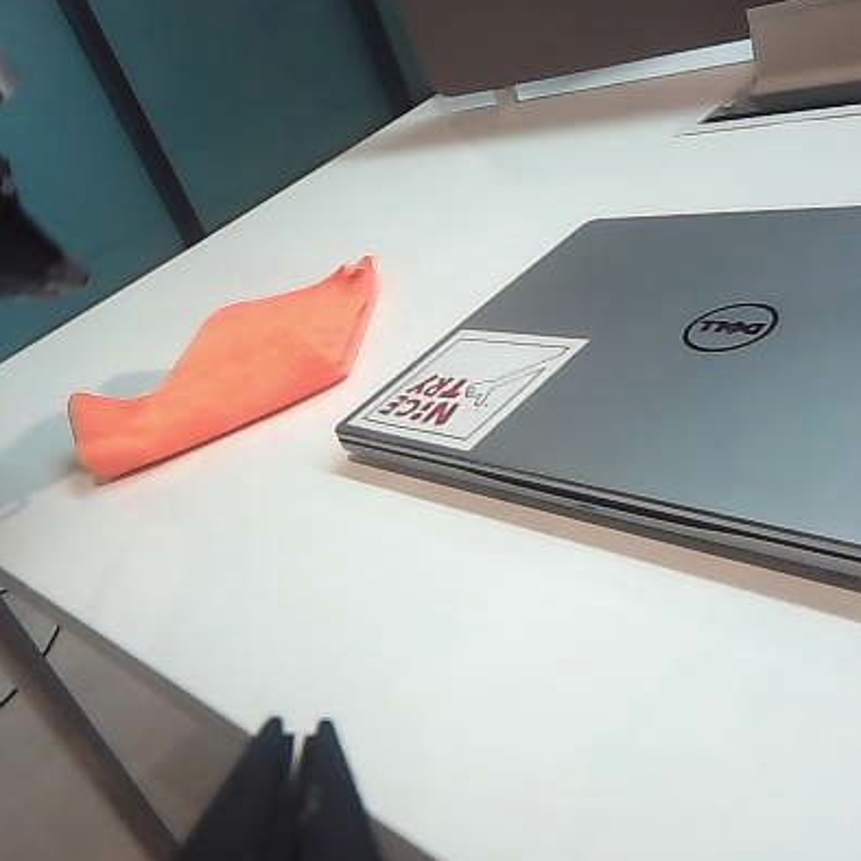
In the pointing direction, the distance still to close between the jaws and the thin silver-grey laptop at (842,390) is 24.9 cm.
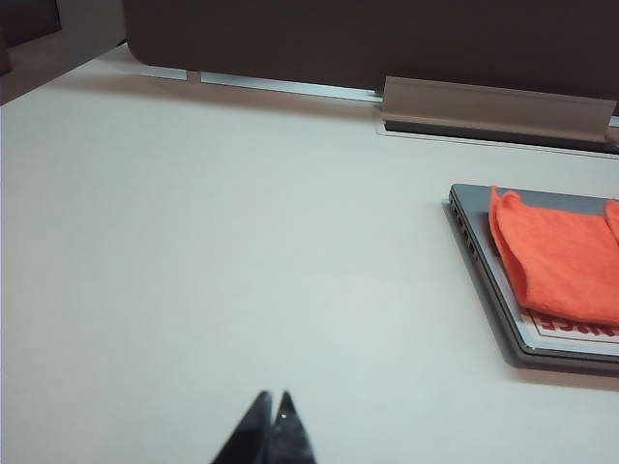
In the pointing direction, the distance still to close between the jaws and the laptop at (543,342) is 15.2 cm.
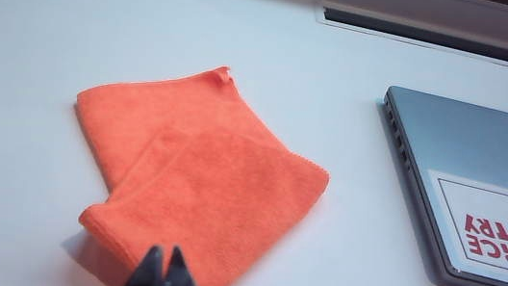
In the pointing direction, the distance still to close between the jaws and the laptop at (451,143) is 26.3 cm.
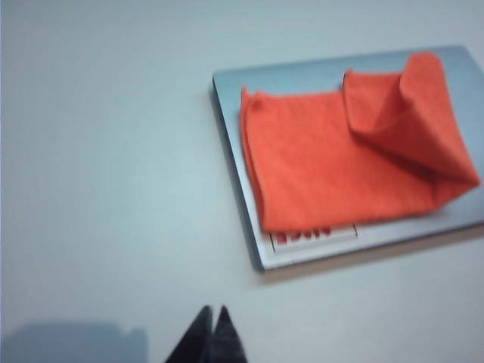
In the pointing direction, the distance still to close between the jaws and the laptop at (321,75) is 33.6 cm.
